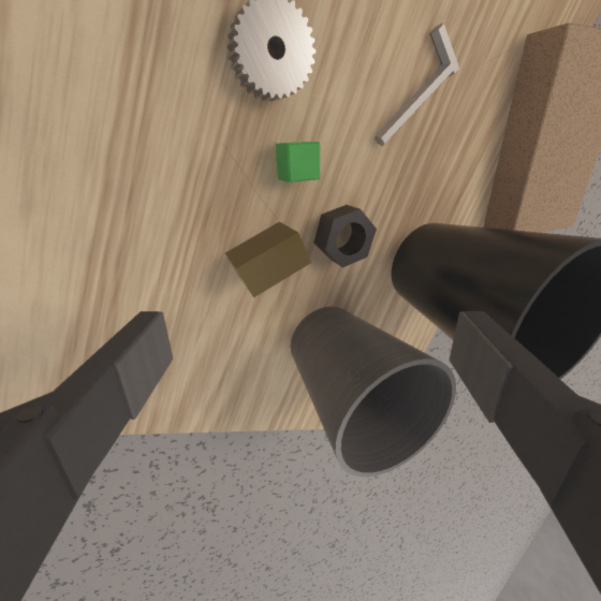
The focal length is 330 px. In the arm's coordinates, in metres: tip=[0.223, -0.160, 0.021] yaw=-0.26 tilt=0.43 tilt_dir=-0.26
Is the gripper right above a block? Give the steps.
Block: at (268, 258)
Where the gripper would land: (261, 281)
Gap right in the image ≈ 0.005 m
Gap up in the image ≈ 0.012 m
Image right, in the arm's axes = (cos(yaw), sin(yaw)) = (cos(-0.26), sin(-0.26)) = (0.966, -0.257)
Image up, in the arm's axes = (-sin(yaw), cos(yaw)) = (0.257, 0.966)
Move = gap right · image right + gap up · image up = 0.005 · (0.966, -0.257) + 0.012 · (0.257, 0.966) = (0.008, 0.010) m
New position = tip + move = (0.223, -0.160) + (0.008, 0.010) = (0.231, -0.150) m
Length of the move = √(0.008² + 0.010²) = 0.013 m
Lined up (within 0.02 m)? 0.013 < 0.02, so yes
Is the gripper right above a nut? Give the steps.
Nut: at (356, 237)
Where the gripper would land: (261, 281)
Gap right in the image ≈ 0.072 m
Gap up in the image ≈ 0.010 m
Image right, in the arm's axes = (cos(yaw), sin(yaw)) = (cos(-0.26), sin(-0.26)) = (0.966, -0.257)
Image up, in the arm's axes = (-sin(yaw), cos(yaw)) = (0.257, 0.966)
Move = gap right · image right + gap up · image up = 0.072 · (0.966, -0.257) + 0.010 · (0.257, 0.966) = (0.072, -0.009) m
New position = tip + move = (0.223, -0.160) + (0.072, -0.009) = (0.295, -0.169) m
Length of the move = √(0.072² + (-0.009)²) = 0.073 m
Lined up (within 0.02 m)? 0.073 ≥ 0.02, so no
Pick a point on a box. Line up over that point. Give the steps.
Box: at (550, 132)
Where the gripper would land: (261, 281)
Gap right in the image ≈ 0.206 m
Gap up in the image ≈ 0.070 m
Image right, in the arm's axes = (cos(yaw), sin(yaw)) = (cos(-0.26), sin(-0.26)) = (0.966, -0.257)
Image up, in the arm's axes = (-sin(yaw), cos(yaw)) = (0.257, 0.966)
Move = gap right · image right + gap up · image up = 0.206 · (0.966, -0.257) + 0.070 · (0.257, 0.966) = (0.217, 0.015) m
New position = tip + move = (0.223, -0.160) + (0.217, 0.015) = (0.440, -0.145) m
Length of the move = √(0.217² + 0.015²) = 0.218 m
Lined up to begin with (within 0.02 m)? 0.218 ≥ 0.02, so no
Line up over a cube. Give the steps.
Cube: at (298, 161)
Where the gripper would land: (261, 281)
Gap right in the image ≈ 0.027 m
Gap up in the image ≈ 0.057 m
Image right, in the arm's axes = (cos(yaw), sin(yaw)) = (cos(-0.26), sin(-0.26)) = (0.966, -0.257)
Image up, in the arm's axes = (-sin(yaw), cos(yaw)) = (0.257, 0.966)
Move = gap right · image right + gap up · image up = 0.027 · (0.966, -0.257) + 0.057 · (0.257, 0.966) = (0.041, 0.048) m
New position = tip + move = (0.223, -0.160) + (0.041, 0.048) = (0.264, -0.112) m
Length of the move = √(0.041² + 0.048²) = 0.063 m
Lined up to begin with (within 0.02 m)? 0.063 ≥ 0.02, so no
